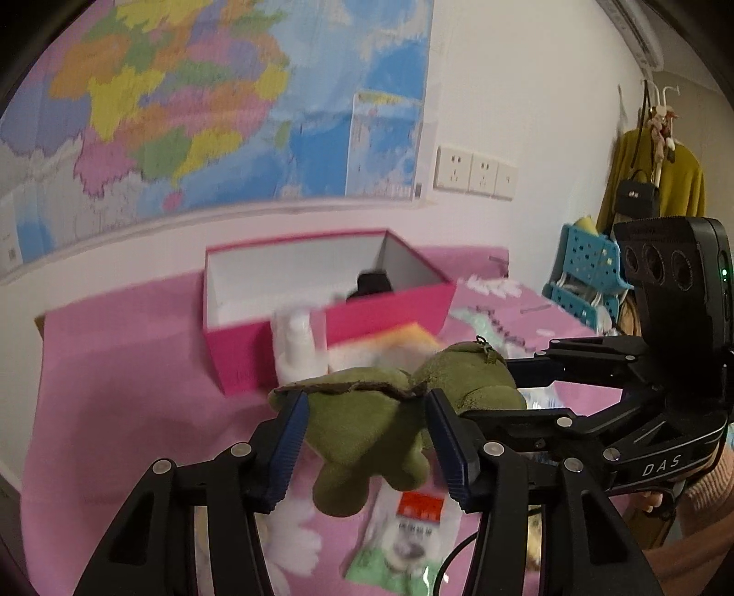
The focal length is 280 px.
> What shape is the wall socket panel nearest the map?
The socket panel nearest the map is roughly square.
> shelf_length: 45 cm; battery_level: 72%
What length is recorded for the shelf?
The shelf's recorded length is 45 cm.
> I'd like to know how much farther the pink box at (380, 317) is than point (497, 463) from where the camera is.
230 mm
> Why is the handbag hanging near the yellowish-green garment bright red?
The handbag hanging there is actually black, not bright red.
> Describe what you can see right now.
I see a green plush toy between black gripper jaws above a pink-covered table with an open box, a white bottle and a packet, with a colourful map on the wall behind and a person's hand at the right.
